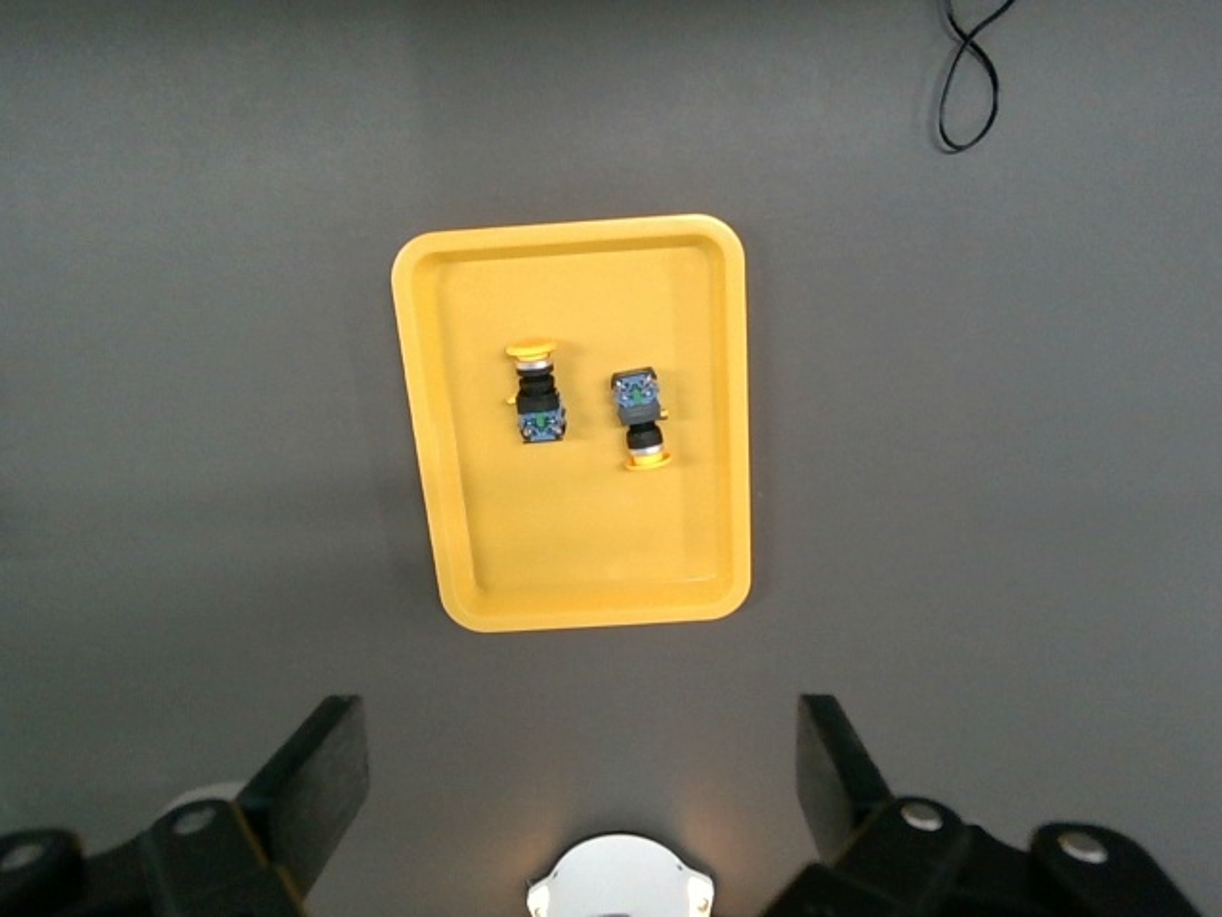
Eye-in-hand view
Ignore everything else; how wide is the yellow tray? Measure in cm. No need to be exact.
The yellow tray is roughly 27 cm across.
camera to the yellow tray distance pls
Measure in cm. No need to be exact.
The yellow tray is at a depth of 65 cm.
